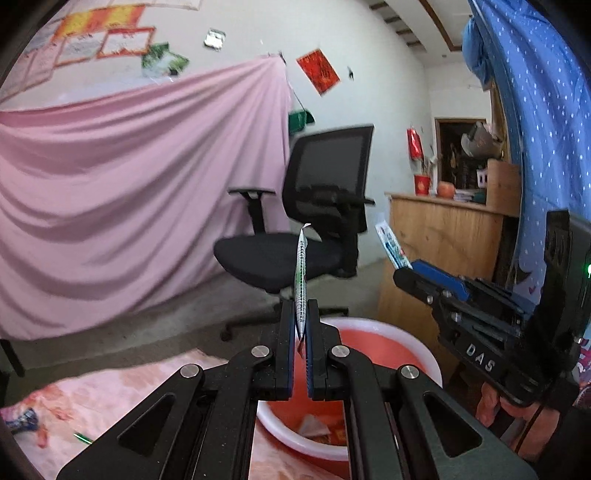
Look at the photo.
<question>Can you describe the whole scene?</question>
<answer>In the foreground, a black gripper holds a slim, shiny item above a basin with a pale rim, beside a patterned pink cloth on the floor. On the right, a person's hand is near another black device that holds a small blue and white packet. Behind them are a black office chair, a hanging pink sheet, a wooden counter and a blue patterned curtain.</answer>
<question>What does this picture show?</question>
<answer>A black gripper holds a thin, shiny wrapper-like item over a round basin, in a room with a black office chair and a pink cloth hanging along the wall.</answer>
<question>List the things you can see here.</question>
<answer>A black gripper, a slim shiny item, a basin, an office chair, a pink sheet, a blue curtain, a wooden counter, a hand and papers on the wall.</answer>
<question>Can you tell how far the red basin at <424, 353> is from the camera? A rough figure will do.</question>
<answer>Close to 289 mm.</answer>
